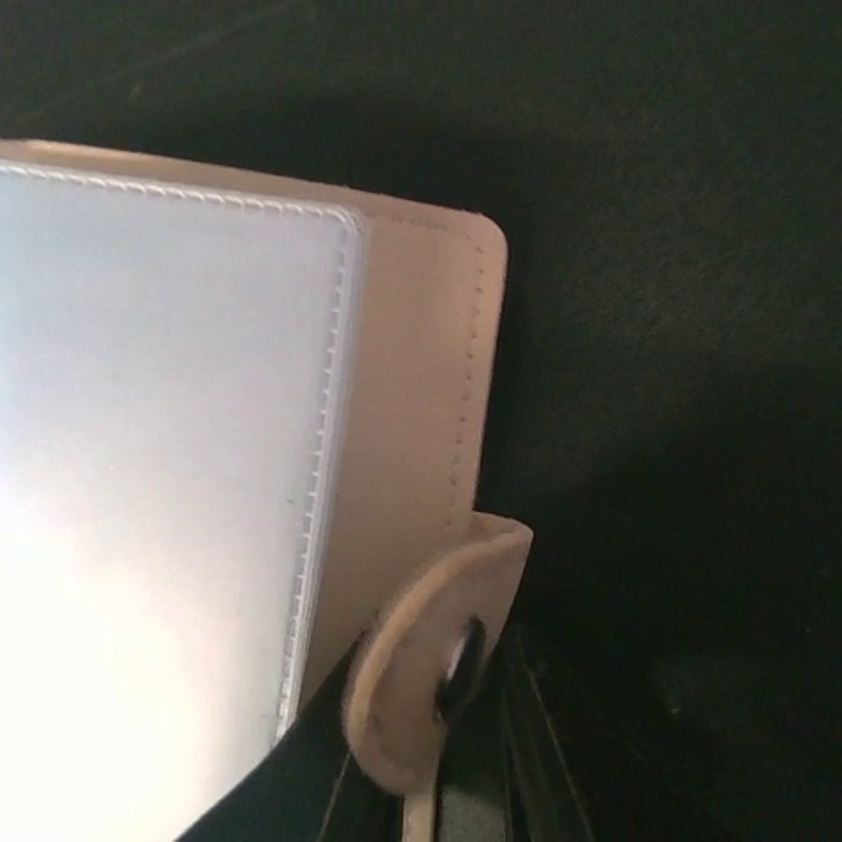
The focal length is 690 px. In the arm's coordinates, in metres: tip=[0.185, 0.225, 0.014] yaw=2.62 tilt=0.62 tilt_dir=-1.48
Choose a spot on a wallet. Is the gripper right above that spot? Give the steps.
Wallet: pixel (183, 390)
Where the gripper would land: (451, 661)
Error right in the image ≈ -0.022 m
Error up in the image ≈ 0.037 m
Image right, in the arm's axes = (cos(yaw), sin(yaw)) = (cos(2.62), sin(2.62)) = (-0.867, 0.498)
Image up, in the arm's axes = (-sin(yaw), cos(yaw)) = (-0.498, -0.867)
Move = error right × image right + error up × image up = -0.022 × (-0.867, 0.498) + 0.037 × (-0.498, -0.867) = (0.001, -0.043) m
Target = tip + move = (0.185, 0.225) + (0.001, -0.043) = (0.186, 0.182) m
Distance to move = √(0.001² + (-0.043)²) = 0.043 m
Lined up (within 0.02 m)? 0.043 ≥ 0.02, so no
